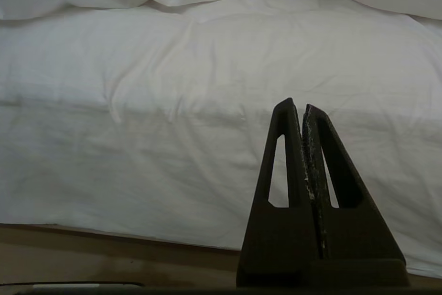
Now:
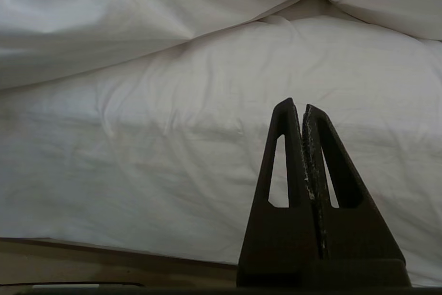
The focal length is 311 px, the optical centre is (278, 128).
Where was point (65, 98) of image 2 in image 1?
[74, 86]
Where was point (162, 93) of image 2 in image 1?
[167, 81]
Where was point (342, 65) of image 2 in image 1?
[340, 53]
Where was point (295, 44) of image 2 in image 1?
[295, 34]
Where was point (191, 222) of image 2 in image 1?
[194, 206]
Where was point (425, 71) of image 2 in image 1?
[420, 59]
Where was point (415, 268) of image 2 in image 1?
[409, 252]
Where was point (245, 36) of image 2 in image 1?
[247, 26]
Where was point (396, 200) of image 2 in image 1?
[391, 182]
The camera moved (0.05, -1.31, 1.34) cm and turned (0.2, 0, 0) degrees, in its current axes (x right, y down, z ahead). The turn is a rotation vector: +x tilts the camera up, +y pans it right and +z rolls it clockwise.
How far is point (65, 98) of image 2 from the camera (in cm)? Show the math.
Same point in image 1: (74, 86)
Lens distortion: small
Without the rotation = (74, 86) rotated by (-0.2, 0, 0) degrees = (74, 87)
Parallax in y = 87 - 98 = -11 px
Pixels from centre = 87 - 128 = -41 px
Depth = (focal length * move down - pixels from centre * move ahead) / parallax = (311 * (-1.31) - (-41) * 1.34) / (-11) = (-407.41 - (-54.94)) / (-11) = -352.47 / (-11) = 32.0 cm
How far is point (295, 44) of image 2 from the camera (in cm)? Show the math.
Same point in image 1: (295, 34)
Lens distortion: small
Without the rotation = (295, 34) rotated by (-0.2, 0, 0) degrees = (295, 35)
Parallax in y = 35 - 44 = -9 px, too small to triangulate
Estimated depth: about 31.9 cm
